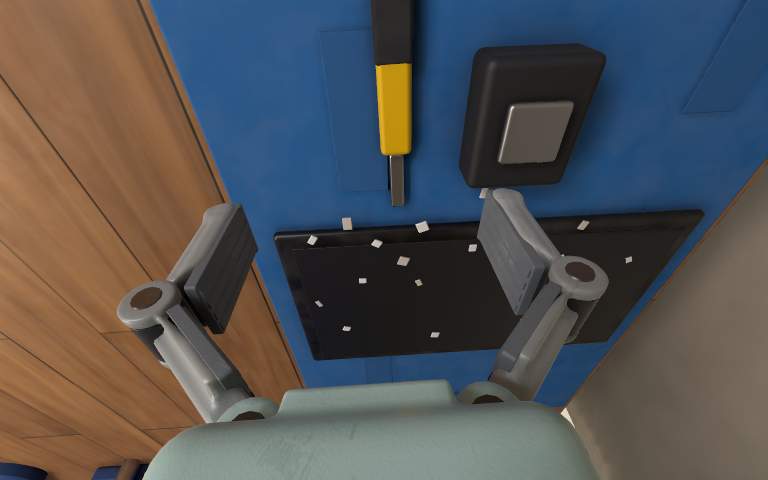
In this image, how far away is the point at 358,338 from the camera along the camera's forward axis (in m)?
0.48

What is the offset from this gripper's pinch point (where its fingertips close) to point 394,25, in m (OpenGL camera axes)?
(0.015, 0.144, -0.093)

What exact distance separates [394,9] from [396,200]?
0.16 m

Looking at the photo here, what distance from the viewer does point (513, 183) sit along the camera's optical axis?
29.4 centimetres

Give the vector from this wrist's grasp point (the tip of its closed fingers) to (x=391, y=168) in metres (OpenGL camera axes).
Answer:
(0.014, 0.060, -0.173)

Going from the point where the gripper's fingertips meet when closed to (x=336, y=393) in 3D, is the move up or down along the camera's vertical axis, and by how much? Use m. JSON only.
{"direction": "down", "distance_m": 0.037}

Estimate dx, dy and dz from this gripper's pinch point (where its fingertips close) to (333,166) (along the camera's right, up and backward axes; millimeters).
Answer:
(-42, 63, -178)

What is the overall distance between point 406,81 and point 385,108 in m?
0.03

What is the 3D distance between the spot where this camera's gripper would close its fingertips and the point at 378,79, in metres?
0.17

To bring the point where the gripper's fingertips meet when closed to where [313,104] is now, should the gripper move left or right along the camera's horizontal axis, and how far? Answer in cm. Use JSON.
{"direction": "left", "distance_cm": 5.3}

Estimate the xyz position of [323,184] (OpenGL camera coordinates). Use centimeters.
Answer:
(-6.1, 5.6, -32.6)

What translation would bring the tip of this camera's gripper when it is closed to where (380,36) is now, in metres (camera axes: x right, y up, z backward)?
(0.005, 0.138, -0.097)

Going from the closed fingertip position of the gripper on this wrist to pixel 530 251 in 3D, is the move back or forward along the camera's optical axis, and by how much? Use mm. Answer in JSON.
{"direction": "back", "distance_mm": 35}

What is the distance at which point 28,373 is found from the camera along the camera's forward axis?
54.3cm

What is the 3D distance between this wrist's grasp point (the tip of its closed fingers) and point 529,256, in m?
0.07

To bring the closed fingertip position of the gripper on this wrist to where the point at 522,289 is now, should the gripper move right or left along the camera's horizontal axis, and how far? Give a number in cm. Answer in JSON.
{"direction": "right", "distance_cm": 5.1}

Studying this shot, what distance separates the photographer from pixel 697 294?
1.28 metres

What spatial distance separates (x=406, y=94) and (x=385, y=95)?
1.7 cm

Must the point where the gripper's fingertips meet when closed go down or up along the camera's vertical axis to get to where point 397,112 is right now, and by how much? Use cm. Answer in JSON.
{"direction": "up", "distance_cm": 9.8}

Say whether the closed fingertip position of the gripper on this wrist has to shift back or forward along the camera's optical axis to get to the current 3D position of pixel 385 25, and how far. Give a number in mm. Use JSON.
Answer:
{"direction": "forward", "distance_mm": 93}
